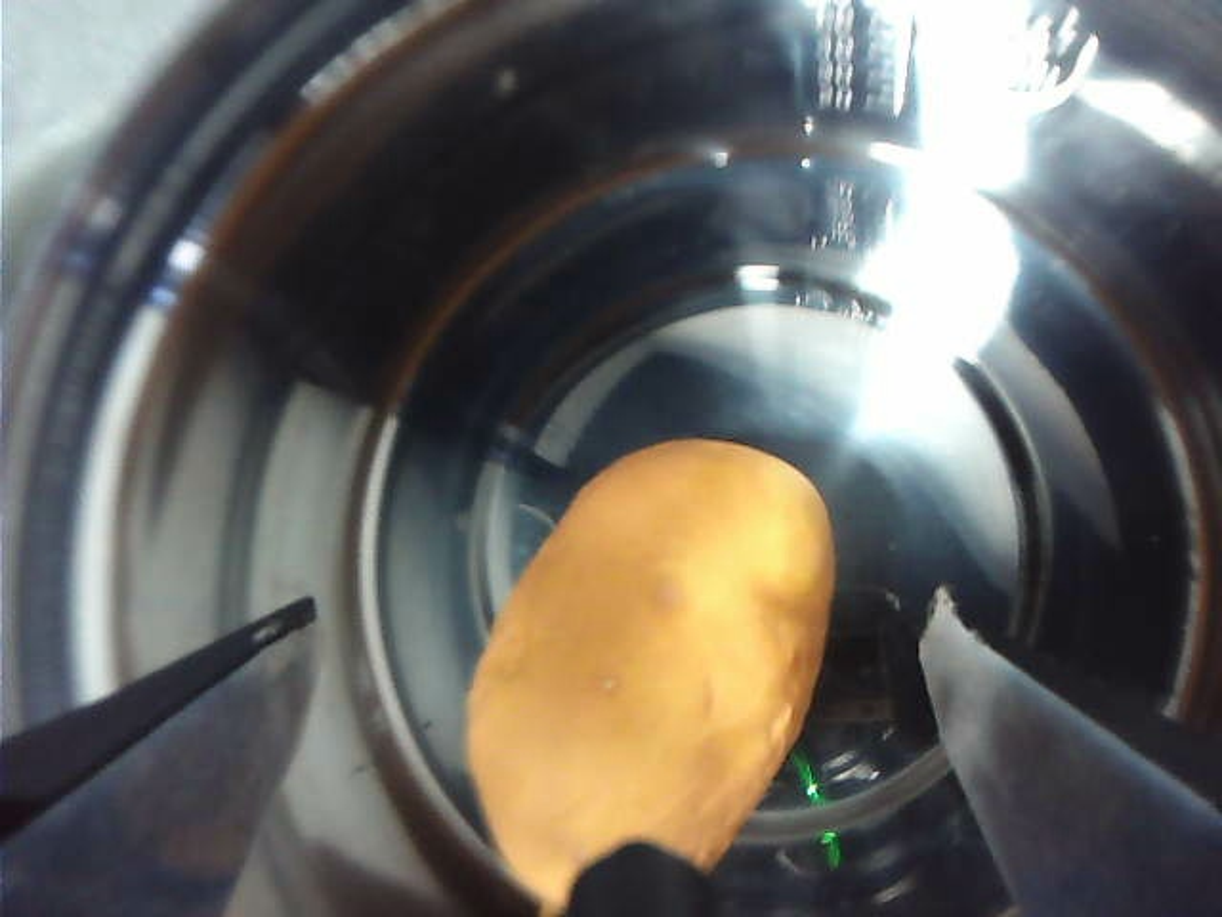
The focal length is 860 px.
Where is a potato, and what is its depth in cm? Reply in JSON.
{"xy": [659, 650], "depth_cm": 13.8}
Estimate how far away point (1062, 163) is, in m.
0.16
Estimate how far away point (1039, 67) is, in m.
0.14
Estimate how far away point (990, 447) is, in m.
0.20
